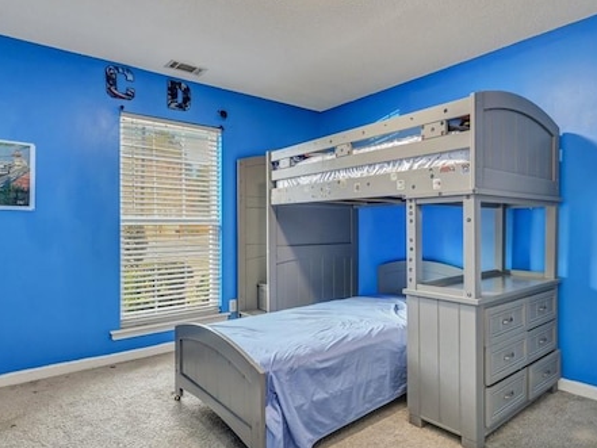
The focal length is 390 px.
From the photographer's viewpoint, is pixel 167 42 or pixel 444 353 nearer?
pixel 444 353

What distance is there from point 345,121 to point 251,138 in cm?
115

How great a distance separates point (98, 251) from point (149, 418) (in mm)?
1606

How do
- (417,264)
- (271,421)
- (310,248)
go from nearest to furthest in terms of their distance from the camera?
(271,421) < (417,264) < (310,248)

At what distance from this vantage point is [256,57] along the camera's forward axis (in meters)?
3.41

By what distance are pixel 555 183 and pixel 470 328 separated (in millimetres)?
1381

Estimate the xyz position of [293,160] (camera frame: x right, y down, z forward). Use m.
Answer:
(-0.03, -0.55, 3.46)

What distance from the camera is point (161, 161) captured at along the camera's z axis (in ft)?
12.8

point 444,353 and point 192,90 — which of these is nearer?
point 444,353

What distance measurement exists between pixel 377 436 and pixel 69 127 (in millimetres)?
3296

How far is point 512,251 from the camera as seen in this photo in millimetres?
3059

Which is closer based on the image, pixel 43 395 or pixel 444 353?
pixel 444 353

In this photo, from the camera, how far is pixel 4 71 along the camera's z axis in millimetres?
3171

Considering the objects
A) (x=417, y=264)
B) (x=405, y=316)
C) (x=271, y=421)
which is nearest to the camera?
(x=271, y=421)

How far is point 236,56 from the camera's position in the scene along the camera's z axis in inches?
133

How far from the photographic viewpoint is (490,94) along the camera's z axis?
2.09 meters

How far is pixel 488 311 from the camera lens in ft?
6.88

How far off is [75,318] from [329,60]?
3.07m

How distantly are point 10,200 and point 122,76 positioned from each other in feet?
4.51

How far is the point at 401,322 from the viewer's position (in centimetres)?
270

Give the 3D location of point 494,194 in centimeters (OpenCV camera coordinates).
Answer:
(109, -16, 211)

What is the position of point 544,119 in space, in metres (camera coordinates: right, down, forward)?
(1.66, -0.70, 2.53)

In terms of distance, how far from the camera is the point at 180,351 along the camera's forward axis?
8.95 feet
